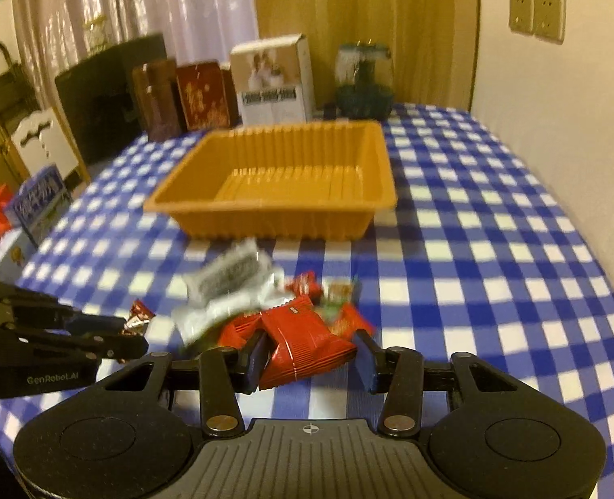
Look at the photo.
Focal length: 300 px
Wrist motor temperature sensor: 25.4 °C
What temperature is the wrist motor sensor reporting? The wrist motor sensor reads 25.4 °C.
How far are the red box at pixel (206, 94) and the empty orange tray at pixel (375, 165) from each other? 43.8 cm
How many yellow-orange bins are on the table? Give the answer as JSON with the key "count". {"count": 1}
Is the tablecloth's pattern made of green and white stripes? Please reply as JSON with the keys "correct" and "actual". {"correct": false, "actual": "blue and white checks"}
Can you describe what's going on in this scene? A black robot gripper holds a shiny red packet above a pile of colourful wrapped items on a checked tablecloth. Behind the pile is an empty yellow-orange bin, with boxes and a jar further back. Another black gripper at the left holds a small wrapped item.
